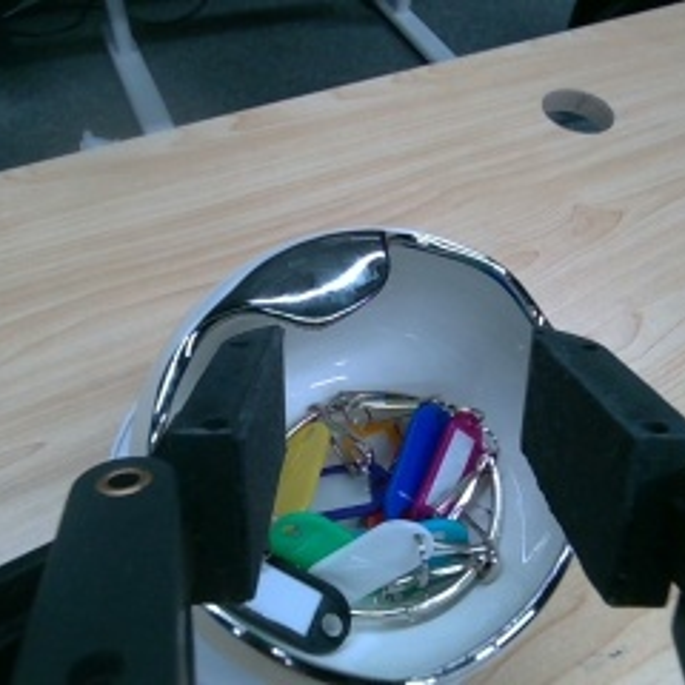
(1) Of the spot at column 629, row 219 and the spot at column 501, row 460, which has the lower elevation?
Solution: spot at column 629, row 219
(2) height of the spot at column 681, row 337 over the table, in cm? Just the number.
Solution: 0.0
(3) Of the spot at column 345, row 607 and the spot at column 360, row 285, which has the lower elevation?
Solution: spot at column 345, row 607
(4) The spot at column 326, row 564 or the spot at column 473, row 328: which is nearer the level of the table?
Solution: spot at column 326, row 564
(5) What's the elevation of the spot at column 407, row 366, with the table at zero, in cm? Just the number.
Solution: 4.8
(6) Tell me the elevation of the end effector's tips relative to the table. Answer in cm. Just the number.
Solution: 14.5
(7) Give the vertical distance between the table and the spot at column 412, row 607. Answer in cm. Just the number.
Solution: 3.2
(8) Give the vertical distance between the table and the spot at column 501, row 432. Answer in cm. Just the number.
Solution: 5.0
